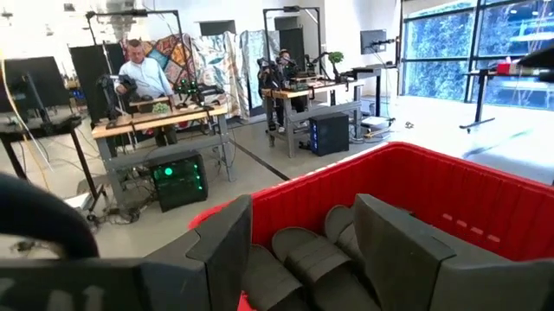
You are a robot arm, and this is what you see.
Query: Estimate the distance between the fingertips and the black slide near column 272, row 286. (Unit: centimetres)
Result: 36.2 cm
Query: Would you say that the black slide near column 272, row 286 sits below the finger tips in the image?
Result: yes
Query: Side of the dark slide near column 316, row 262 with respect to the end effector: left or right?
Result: right
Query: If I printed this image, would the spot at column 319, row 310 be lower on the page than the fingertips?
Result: yes
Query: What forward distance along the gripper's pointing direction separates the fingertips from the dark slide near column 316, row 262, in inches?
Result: 10.9 in
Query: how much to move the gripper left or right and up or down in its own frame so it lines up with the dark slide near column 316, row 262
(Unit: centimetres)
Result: right: 5.0 cm / down: 26.3 cm
